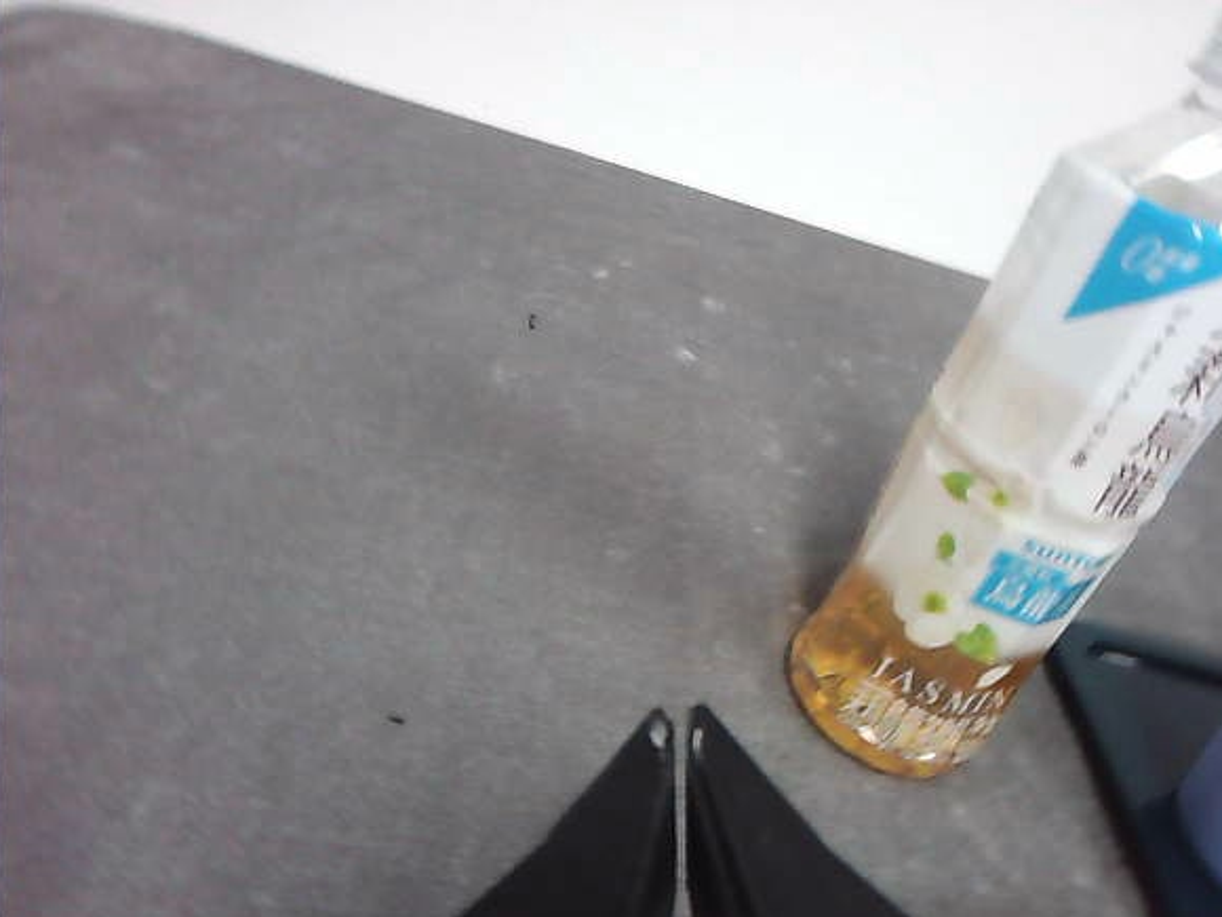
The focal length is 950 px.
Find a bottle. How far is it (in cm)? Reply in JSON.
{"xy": [1159, 262], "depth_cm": 19.9}
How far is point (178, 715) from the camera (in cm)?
23.3
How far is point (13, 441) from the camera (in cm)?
28.7
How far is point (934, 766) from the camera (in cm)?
28.3
